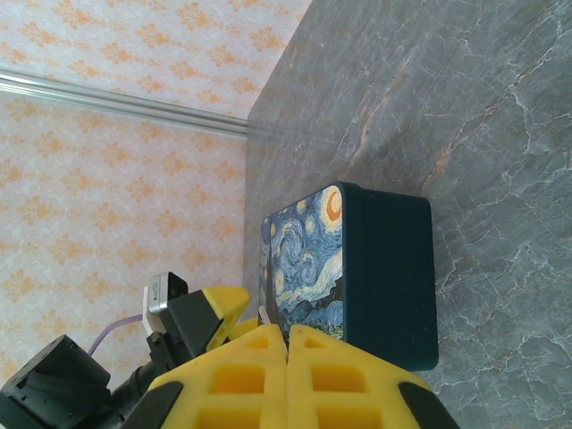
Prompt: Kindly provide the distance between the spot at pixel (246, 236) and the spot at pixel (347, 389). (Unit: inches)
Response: ~25.9 in

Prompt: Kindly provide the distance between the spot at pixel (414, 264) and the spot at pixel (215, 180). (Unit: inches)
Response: ~25.9 in

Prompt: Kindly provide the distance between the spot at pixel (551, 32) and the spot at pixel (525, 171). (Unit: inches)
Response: ~2.9 in

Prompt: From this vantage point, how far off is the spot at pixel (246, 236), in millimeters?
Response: ~725 mm

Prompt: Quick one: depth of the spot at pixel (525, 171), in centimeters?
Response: ~19.2 cm

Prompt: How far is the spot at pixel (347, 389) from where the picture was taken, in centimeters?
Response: ~7.4 cm

